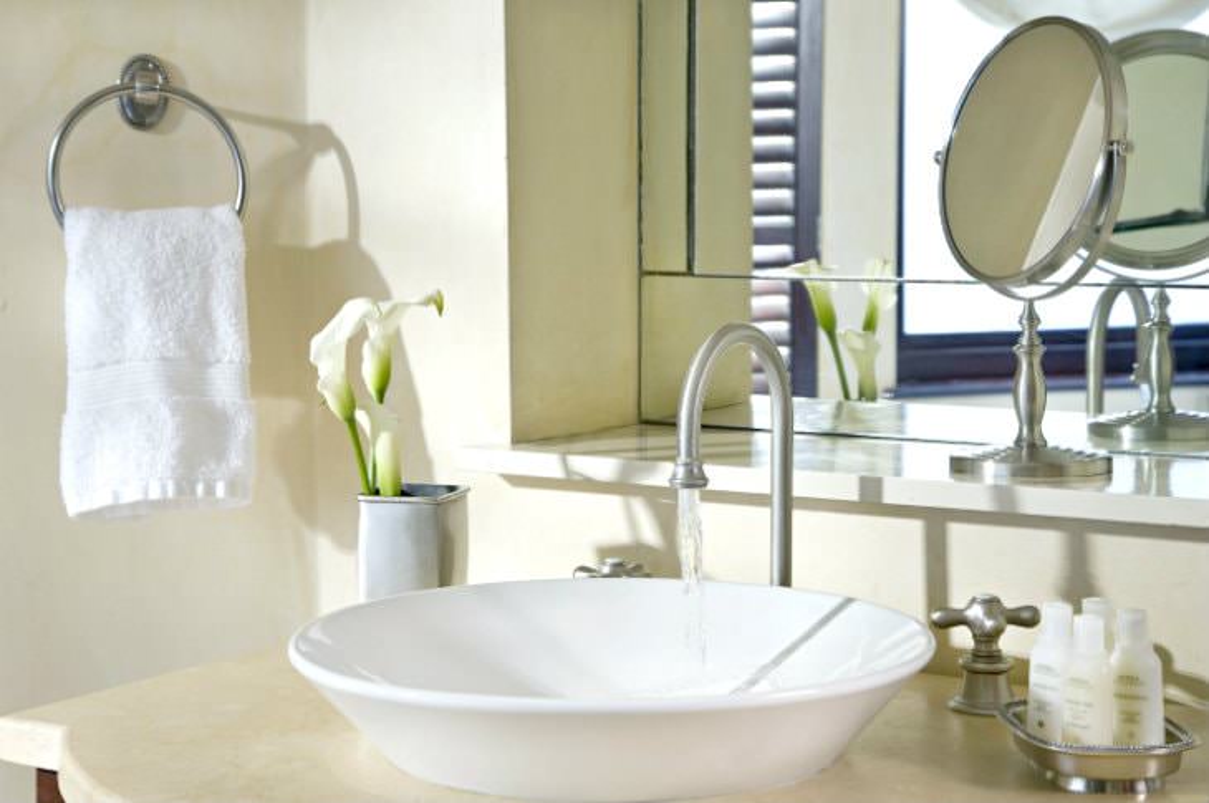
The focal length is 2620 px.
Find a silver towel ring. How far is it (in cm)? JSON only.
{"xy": [143, 123], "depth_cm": 223.7}
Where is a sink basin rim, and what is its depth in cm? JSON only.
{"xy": [606, 702], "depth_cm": 167.8}
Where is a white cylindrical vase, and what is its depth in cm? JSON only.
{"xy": [408, 538], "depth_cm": 211.5}
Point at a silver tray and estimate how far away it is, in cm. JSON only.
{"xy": [1100, 759], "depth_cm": 175.4}
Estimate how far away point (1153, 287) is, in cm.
212.4
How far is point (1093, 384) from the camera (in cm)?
217.4
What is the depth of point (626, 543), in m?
2.197
